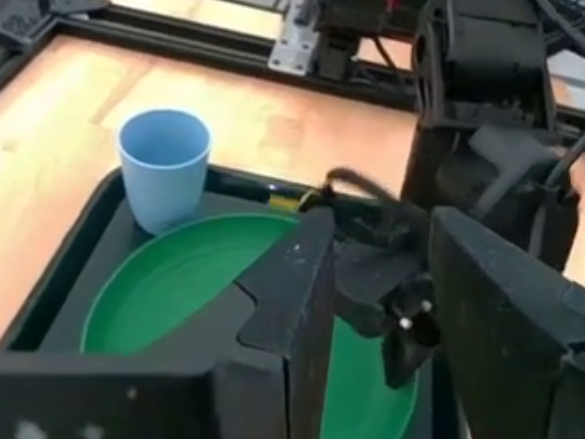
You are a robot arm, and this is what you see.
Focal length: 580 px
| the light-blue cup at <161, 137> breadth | 6.7cm |
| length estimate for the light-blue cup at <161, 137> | 11.1cm |
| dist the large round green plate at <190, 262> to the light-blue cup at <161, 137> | 11.6cm |
